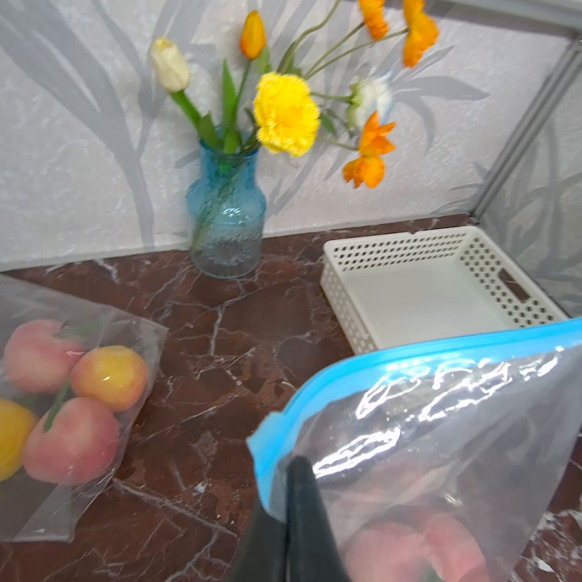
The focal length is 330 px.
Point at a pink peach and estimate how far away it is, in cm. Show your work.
Position in the image: (70, 453)
Edge pixels: (33, 430), (115, 453)
Size in pixels = sqrt((115 - 33)^2 + (453 - 430)^2) = 85 px
True size ≈ 7.7 cm
Depth = focal length * true size / size in pixels = 330 * 7.7 / 85 = 29.9 cm
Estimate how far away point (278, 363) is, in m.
0.464
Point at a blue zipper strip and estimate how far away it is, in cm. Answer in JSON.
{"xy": [532, 338], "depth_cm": 13.7}
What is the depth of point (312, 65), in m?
0.488
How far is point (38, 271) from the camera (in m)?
0.493
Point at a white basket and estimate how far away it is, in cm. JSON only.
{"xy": [425, 285], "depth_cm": 61.9}
